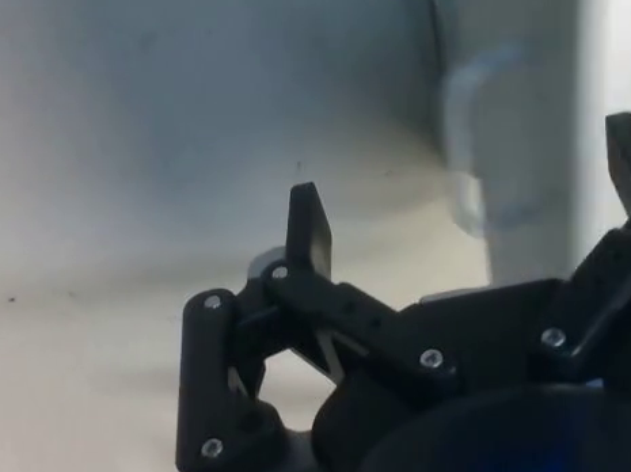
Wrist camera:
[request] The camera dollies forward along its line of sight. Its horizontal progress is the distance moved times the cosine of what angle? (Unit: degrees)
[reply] 51°.
